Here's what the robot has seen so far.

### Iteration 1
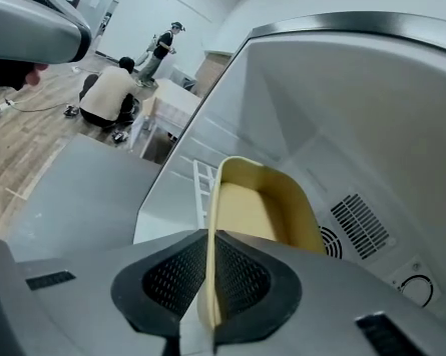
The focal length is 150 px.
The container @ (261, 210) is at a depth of 17 cm.
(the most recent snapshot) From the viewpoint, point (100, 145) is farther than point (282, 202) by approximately 26 cm.

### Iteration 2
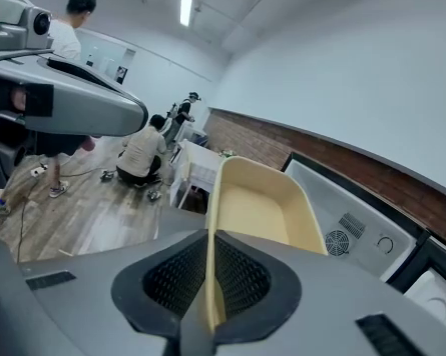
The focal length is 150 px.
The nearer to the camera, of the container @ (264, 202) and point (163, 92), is the container @ (264, 202).
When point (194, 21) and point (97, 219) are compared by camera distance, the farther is point (194, 21).
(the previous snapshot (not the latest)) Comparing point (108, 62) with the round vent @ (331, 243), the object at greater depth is point (108, 62).
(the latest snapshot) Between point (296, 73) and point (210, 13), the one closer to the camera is point (296, 73).
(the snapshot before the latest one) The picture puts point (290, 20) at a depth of 8 cm.
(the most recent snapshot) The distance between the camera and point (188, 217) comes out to 72 cm.
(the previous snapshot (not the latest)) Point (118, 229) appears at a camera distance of 32 cm.
